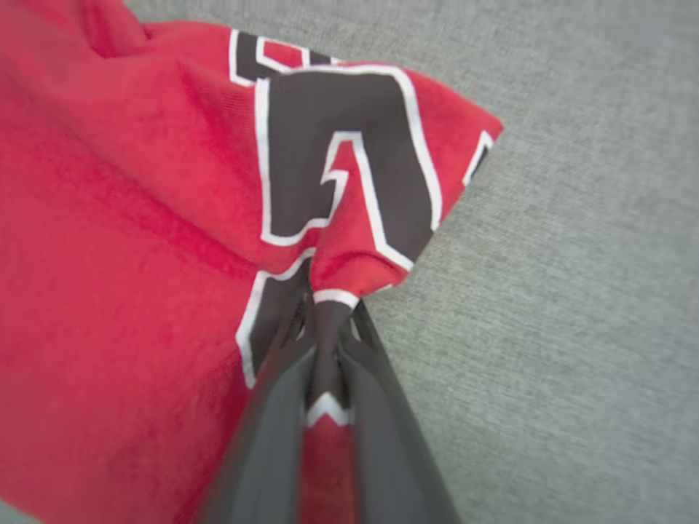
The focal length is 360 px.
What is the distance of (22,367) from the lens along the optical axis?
0.096 m

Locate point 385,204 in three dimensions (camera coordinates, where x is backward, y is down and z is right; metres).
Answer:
(-0.092, -0.015, 0.009)

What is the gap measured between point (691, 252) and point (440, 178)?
0.086 meters

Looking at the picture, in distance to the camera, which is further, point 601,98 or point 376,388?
point 601,98

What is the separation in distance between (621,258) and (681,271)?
0.064ft

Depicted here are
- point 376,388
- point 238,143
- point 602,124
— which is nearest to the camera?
point 376,388

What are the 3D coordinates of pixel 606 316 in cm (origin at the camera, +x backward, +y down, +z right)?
(-11.3, 1.6, 7.7)

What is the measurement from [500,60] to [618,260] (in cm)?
7.3

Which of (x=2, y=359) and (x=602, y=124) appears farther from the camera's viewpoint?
(x=602, y=124)

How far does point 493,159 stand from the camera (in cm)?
11.6

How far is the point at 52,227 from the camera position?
0.329ft

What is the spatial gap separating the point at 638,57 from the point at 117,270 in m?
0.182

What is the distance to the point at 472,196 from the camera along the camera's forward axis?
11.4 centimetres

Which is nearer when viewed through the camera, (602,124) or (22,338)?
(22,338)

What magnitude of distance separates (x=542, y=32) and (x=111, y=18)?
14.0 centimetres

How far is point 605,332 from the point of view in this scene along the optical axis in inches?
4.45

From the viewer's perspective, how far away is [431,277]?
11.2 cm

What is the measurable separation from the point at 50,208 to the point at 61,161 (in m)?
0.015

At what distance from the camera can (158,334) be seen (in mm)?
101

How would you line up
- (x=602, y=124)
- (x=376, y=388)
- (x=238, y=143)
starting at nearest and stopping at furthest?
(x=376, y=388) → (x=238, y=143) → (x=602, y=124)

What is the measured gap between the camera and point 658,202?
118 mm

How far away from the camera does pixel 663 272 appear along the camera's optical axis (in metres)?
0.115

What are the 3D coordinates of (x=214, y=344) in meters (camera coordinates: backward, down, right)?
(-0.102, 0.024, -0.040)
